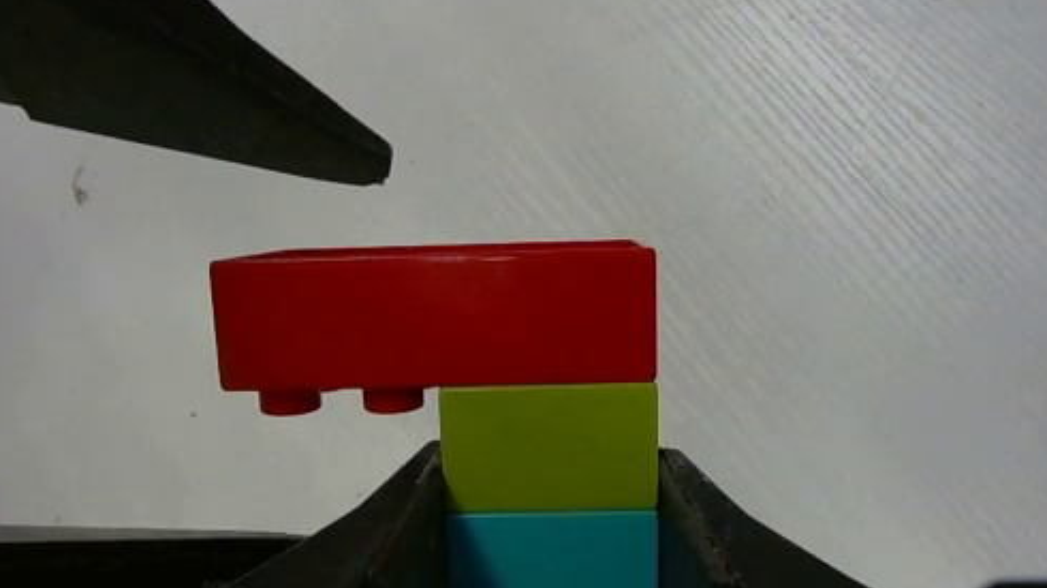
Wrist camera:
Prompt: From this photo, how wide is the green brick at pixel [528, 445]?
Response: 0.019 m

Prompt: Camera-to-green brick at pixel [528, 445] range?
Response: 0.124 m

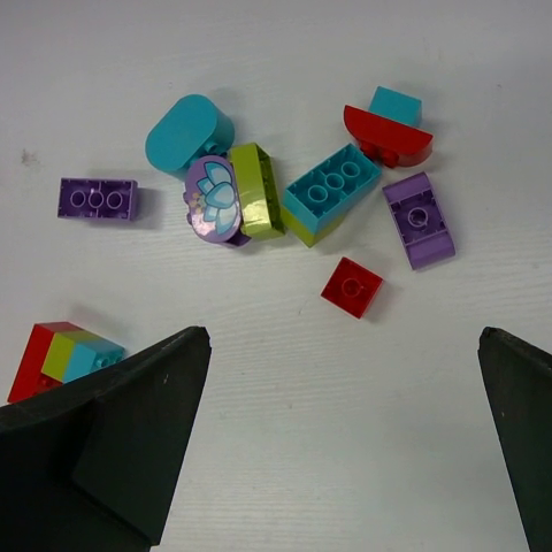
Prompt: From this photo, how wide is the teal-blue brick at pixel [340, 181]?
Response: 0.036 m

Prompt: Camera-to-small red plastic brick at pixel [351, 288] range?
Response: 0.309 m

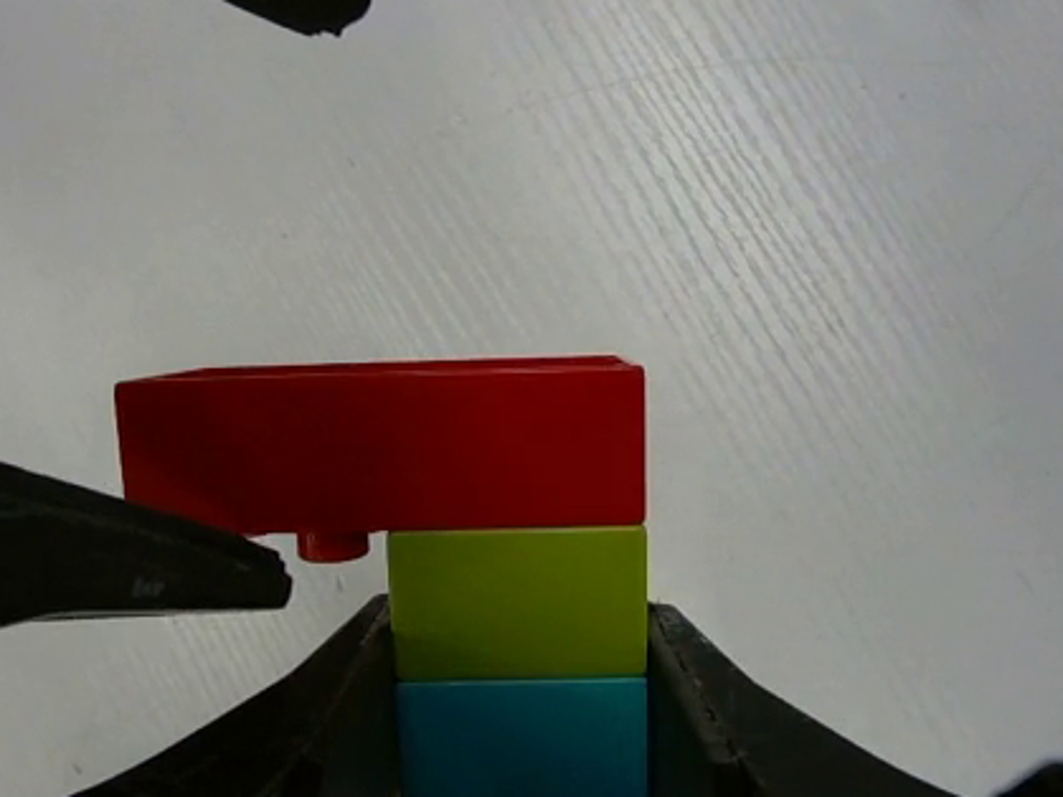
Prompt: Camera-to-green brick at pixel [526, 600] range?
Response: 0.124 m

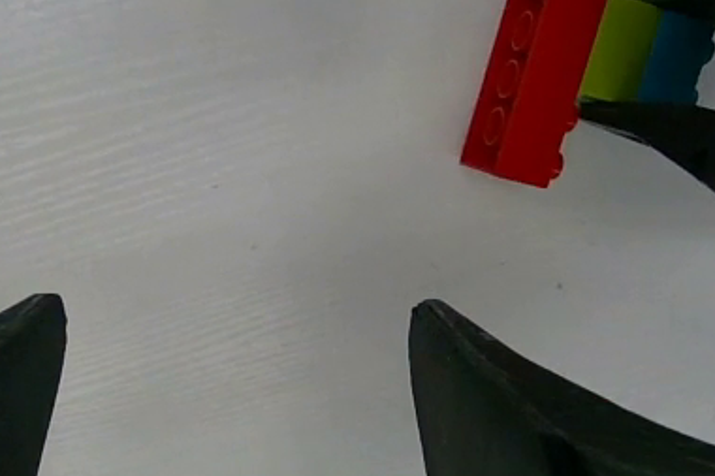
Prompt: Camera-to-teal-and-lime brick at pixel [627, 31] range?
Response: 0.228 m

